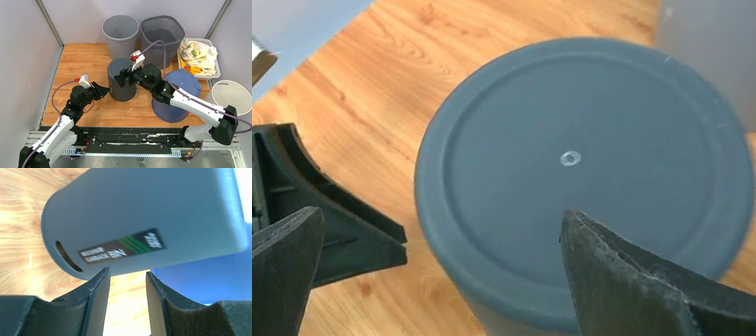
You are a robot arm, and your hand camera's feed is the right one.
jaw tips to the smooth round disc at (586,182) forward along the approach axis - 41 mm.
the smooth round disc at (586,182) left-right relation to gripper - Right.
